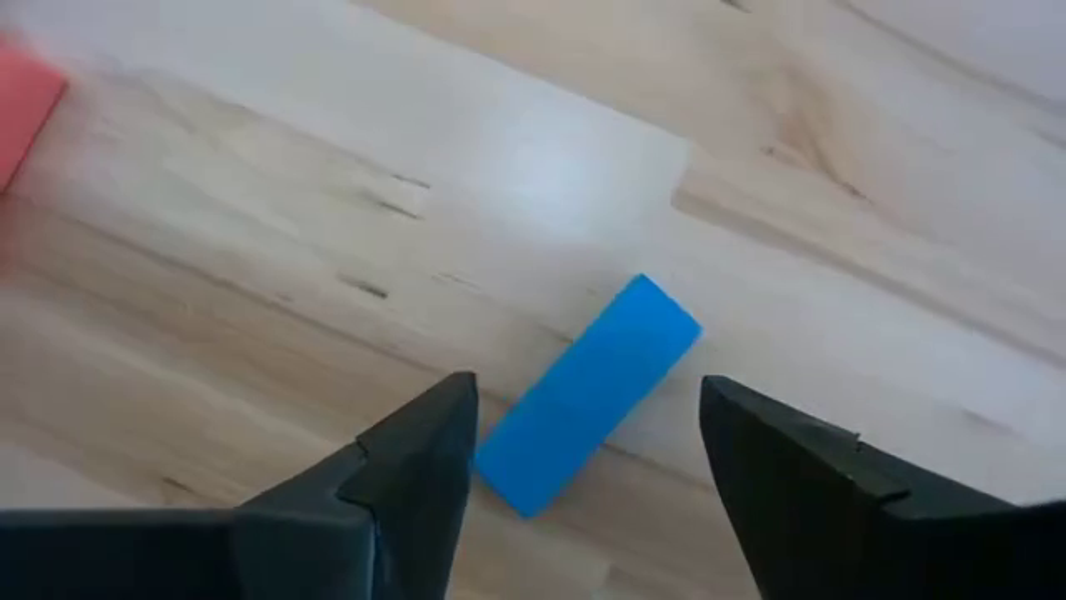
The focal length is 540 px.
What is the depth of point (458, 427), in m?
0.090
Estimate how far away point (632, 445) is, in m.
0.175
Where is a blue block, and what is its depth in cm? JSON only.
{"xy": [612, 367], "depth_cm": 16.1}
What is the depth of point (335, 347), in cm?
17.9
